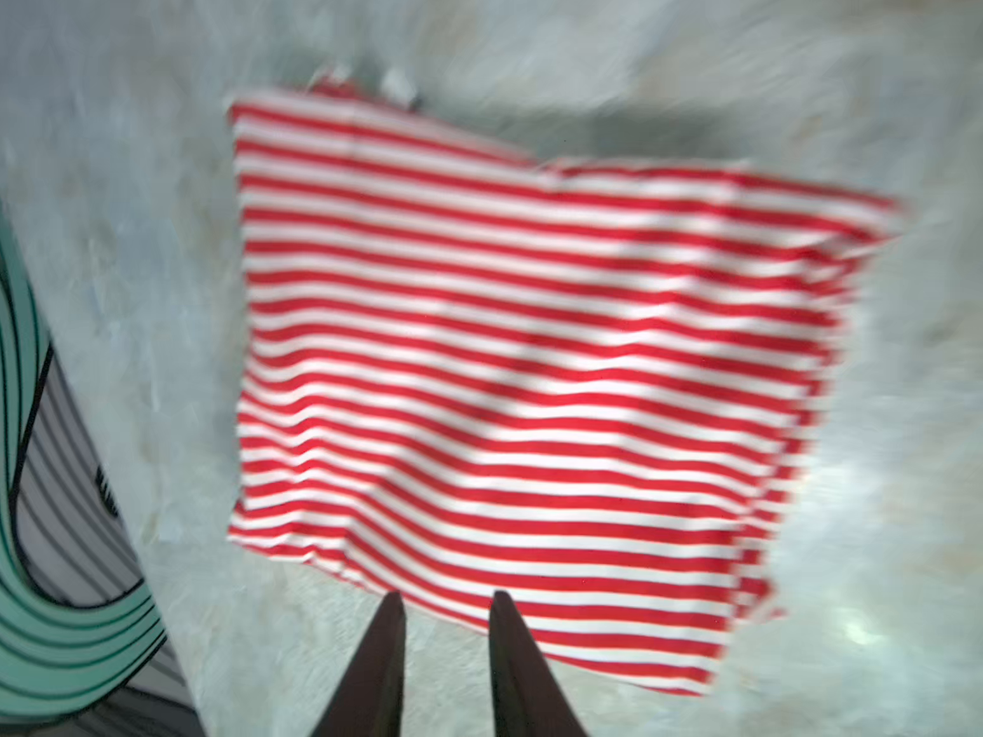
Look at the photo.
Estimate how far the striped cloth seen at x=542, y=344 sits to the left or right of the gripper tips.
36 millimeters to the right, roughly.
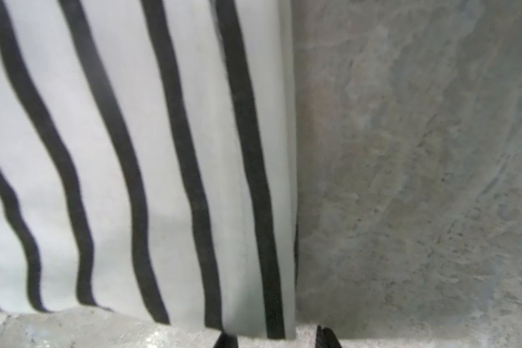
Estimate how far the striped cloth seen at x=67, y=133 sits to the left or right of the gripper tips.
50 millimeters to the left, roughly.
